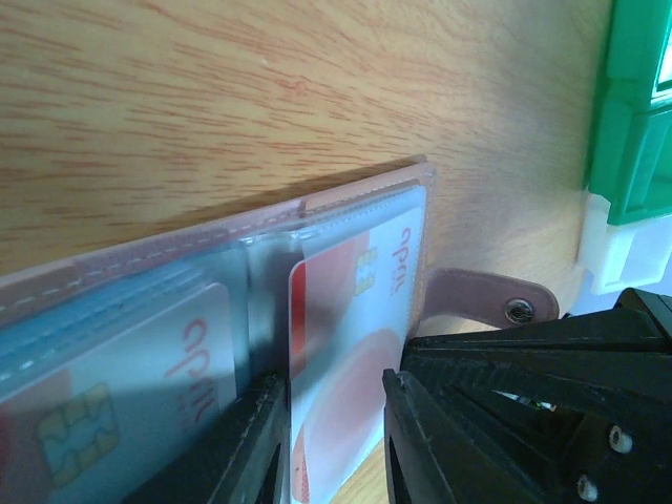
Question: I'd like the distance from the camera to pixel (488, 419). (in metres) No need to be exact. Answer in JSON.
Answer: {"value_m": 0.14}

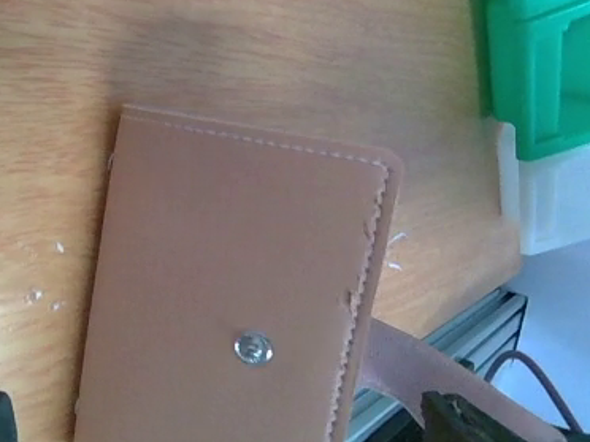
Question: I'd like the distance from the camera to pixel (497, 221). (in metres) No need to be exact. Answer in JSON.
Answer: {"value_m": 0.55}

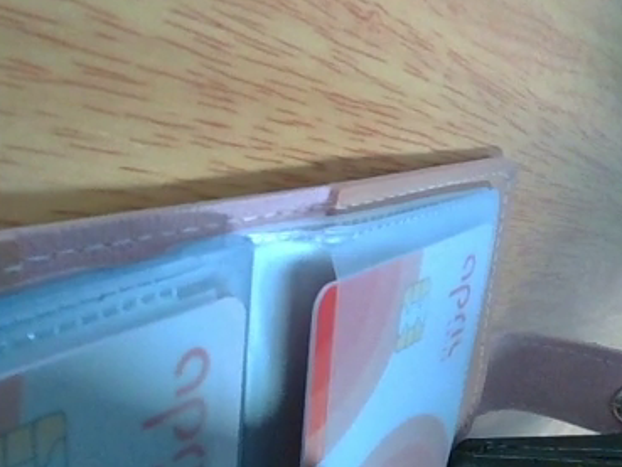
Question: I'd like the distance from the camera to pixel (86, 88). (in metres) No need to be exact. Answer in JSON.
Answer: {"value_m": 0.06}

